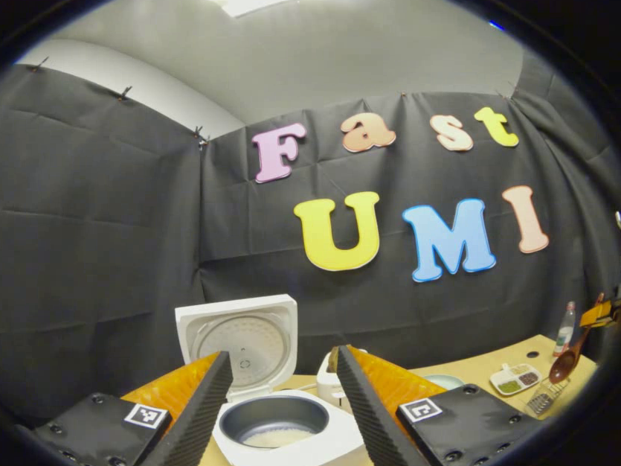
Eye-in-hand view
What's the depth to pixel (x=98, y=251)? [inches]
24.1 in
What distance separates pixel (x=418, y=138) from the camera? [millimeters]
920 mm
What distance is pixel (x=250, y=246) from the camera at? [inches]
42.2 in
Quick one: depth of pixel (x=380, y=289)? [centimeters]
86.9 cm
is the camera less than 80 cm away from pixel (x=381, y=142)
No
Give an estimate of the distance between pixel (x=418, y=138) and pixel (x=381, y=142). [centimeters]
18.0 cm
